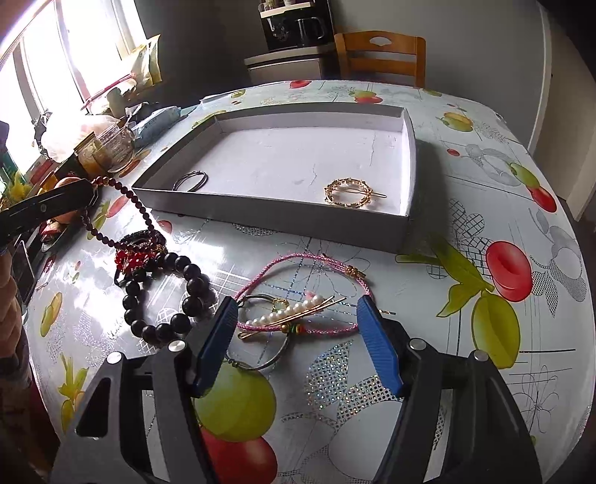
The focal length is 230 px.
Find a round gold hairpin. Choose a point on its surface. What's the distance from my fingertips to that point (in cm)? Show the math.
Where the fingertips would meet: pixel (297, 307), depth ≈ 12.9 cm
Round gold hairpin: pixel (363, 188), depth ≈ 18.9 cm
Forward = object depth - fingertip depth = 18.9 - 12.9 = 6.0 cm
Right of the fingertips ≈ 5.8 cm
Down from the fingertips ≈ -8.4 cm
Straight-line distance = √(forward² + right² + down²) = √(6.0² + 5.8² + (-8.4)²) = 11.8 cm
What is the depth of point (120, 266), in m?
0.193
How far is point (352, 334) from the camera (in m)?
0.124
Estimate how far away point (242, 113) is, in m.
0.308
